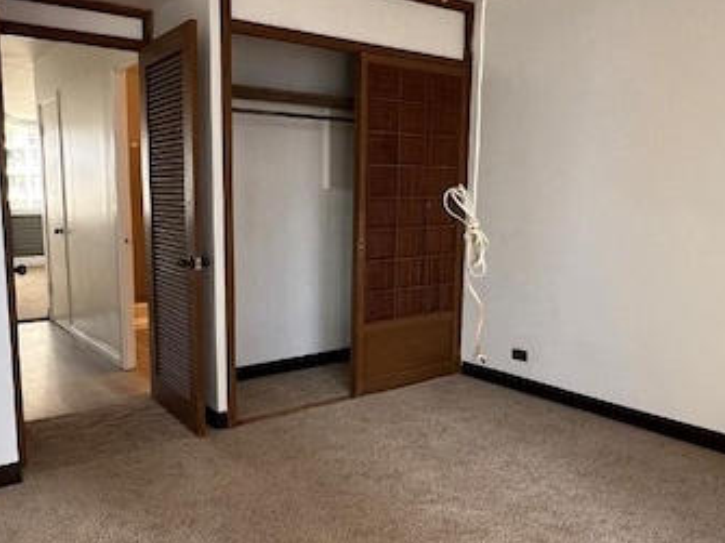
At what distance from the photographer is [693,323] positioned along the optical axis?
135 inches

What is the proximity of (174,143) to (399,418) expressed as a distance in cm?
200

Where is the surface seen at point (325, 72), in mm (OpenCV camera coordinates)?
(-281, -1423, 4549)

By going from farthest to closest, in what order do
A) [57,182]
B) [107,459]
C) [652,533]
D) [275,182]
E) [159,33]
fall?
[57,182] → [275,182] → [159,33] → [107,459] → [652,533]

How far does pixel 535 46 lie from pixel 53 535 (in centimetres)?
372

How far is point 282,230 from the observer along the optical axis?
461cm

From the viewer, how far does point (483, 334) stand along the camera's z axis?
4498 millimetres

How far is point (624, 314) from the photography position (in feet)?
12.2

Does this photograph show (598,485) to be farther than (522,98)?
No

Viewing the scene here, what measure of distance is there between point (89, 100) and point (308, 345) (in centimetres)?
251

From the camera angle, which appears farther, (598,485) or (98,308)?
(98,308)

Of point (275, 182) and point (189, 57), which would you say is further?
point (275, 182)

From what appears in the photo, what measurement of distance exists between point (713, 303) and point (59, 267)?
17.2 feet

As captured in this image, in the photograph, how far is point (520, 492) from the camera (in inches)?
111

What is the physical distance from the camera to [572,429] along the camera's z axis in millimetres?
3581

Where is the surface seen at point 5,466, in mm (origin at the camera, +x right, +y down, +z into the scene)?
(-1599, 870, 2688)

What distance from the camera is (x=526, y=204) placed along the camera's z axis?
4.15 m

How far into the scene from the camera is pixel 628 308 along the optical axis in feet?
12.1

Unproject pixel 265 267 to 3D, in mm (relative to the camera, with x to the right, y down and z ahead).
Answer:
(-723, -29, 4551)

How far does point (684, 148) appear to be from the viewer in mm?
3412

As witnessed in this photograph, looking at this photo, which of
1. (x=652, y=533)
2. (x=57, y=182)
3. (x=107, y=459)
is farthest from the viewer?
(x=57, y=182)

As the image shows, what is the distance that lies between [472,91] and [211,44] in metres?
1.94

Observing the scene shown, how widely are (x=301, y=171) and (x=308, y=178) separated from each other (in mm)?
74
